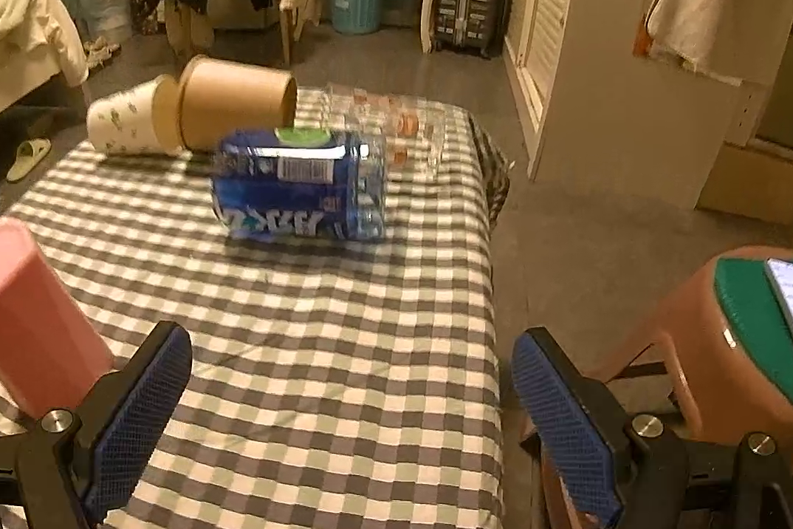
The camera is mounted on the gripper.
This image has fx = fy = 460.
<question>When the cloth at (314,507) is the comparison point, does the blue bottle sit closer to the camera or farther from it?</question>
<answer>Farther</answer>
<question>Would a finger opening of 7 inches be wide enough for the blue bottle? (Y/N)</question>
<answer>Y</answer>
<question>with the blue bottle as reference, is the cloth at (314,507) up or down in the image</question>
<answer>Down</answer>
